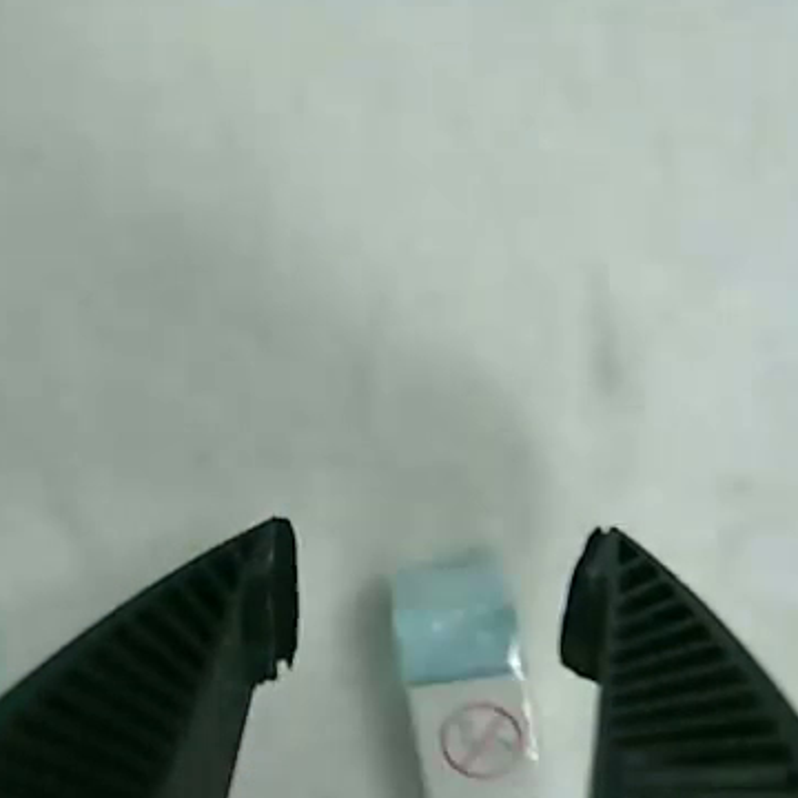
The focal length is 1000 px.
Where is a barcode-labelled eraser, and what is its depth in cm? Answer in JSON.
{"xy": [464, 750], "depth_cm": 16.3}
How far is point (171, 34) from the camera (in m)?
0.140
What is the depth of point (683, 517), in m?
0.164
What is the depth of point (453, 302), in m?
0.153
